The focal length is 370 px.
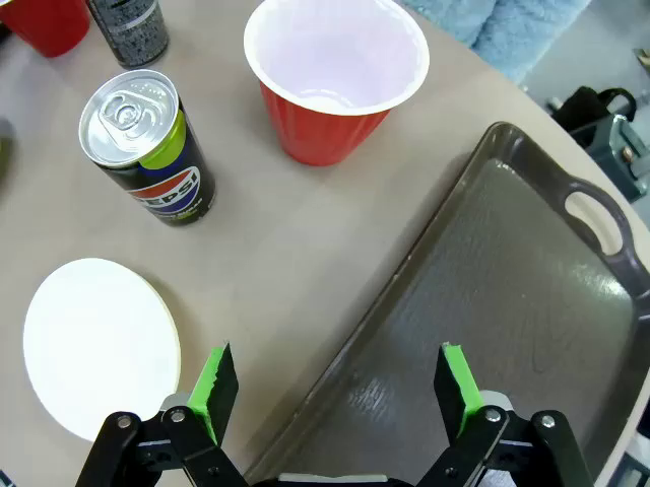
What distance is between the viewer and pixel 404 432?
0.790 ft

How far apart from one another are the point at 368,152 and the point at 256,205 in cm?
9.4

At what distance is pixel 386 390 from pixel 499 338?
9.8cm

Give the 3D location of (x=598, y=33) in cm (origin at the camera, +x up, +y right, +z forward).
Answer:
(104.9, 129.3, 120.1)

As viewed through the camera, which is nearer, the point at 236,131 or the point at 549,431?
the point at 549,431

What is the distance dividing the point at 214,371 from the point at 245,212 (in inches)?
6.28

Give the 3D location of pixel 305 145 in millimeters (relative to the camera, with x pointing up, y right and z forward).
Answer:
(66, -15, 224)

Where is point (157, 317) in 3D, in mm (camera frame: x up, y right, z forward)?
(-37, -97, 191)

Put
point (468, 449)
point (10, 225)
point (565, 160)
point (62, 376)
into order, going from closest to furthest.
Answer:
point (468, 449)
point (62, 376)
point (10, 225)
point (565, 160)

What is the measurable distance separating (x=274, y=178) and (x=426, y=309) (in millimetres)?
146

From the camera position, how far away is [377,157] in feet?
0.91

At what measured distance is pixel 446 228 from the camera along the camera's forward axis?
271 mm

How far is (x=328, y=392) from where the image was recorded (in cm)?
23.8

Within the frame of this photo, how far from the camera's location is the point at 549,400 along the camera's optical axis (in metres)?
0.26

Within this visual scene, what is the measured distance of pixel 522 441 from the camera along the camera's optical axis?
8.2cm

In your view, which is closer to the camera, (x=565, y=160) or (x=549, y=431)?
(x=549, y=431)

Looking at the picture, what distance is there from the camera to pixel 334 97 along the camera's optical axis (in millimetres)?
260

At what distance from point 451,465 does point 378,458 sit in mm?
192

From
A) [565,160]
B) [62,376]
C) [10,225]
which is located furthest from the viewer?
[565,160]

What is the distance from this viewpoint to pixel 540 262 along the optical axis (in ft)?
0.91

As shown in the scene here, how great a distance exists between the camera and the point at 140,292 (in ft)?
0.63

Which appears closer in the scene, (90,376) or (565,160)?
(90,376)

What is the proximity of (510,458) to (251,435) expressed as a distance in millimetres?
194
